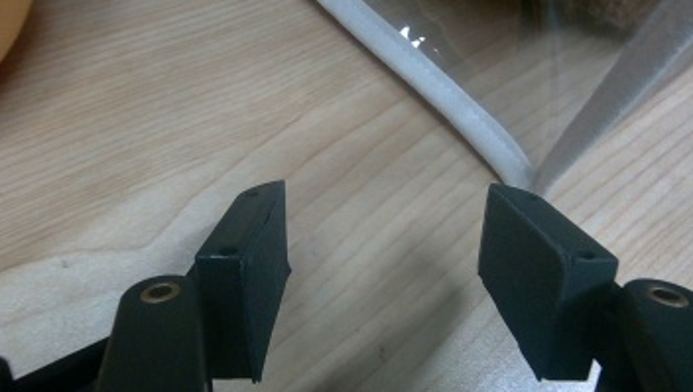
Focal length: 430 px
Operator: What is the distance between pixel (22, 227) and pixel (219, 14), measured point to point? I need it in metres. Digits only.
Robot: 0.093
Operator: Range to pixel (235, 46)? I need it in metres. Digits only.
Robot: 0.147
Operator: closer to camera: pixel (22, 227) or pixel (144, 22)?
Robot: pixel (22, 227)
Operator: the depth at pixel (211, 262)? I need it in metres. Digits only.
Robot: 0.069
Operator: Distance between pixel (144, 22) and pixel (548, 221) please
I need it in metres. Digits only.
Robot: 0.143
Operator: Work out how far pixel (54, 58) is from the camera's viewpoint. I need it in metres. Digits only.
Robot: 0.137
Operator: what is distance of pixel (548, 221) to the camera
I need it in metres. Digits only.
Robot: 0.079
